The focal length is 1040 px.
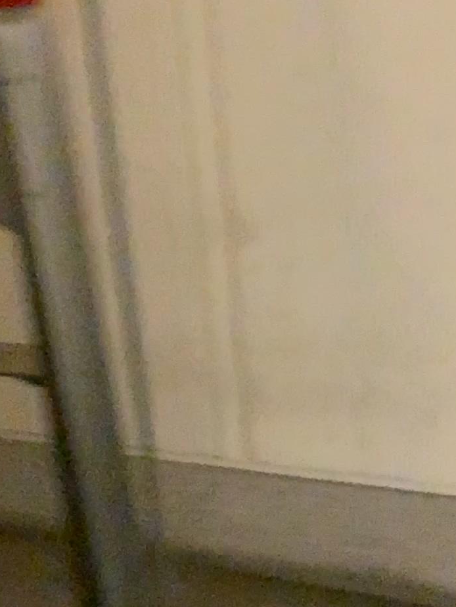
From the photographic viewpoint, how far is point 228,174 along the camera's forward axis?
7.34ft

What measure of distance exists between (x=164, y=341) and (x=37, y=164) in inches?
37.1

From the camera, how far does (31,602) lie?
247cm

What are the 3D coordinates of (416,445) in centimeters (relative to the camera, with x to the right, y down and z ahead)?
(40, 30, 224)

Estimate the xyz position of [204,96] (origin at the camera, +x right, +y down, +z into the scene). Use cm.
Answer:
(-5, -43, 220)

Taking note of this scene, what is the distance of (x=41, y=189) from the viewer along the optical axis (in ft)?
5.07

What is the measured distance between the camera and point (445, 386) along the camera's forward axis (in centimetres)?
217

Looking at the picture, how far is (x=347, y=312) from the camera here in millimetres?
2216

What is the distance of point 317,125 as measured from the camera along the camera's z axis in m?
2.12

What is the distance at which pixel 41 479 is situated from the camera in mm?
2785

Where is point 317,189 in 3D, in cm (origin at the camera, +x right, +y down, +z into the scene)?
(18, -23, 216)

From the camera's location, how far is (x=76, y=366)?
5.36 ft

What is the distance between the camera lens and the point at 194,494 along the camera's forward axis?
8.40ft
